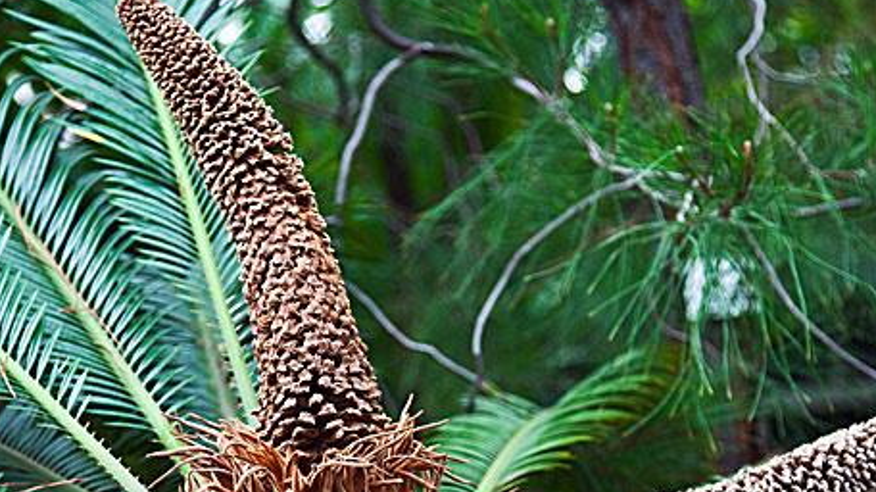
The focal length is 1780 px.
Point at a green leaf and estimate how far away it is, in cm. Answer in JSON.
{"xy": [535, 437], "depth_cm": 173.6}
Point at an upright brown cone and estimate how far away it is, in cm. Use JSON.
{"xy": [267, 239], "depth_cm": 142.8}
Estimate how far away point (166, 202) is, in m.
1.758
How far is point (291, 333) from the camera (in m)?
1.415
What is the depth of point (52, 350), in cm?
166.4
